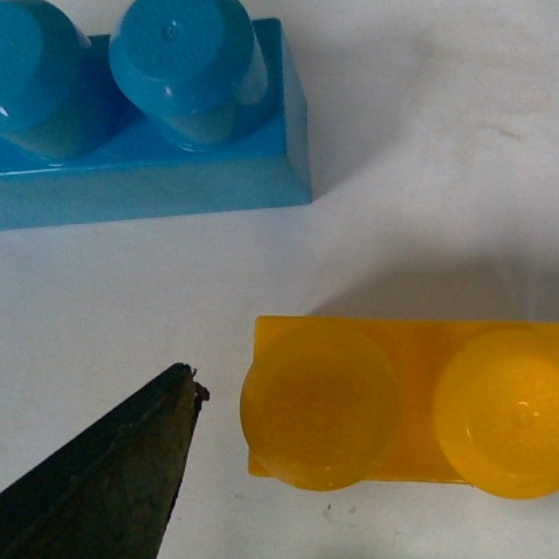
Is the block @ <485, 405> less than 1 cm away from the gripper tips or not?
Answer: no
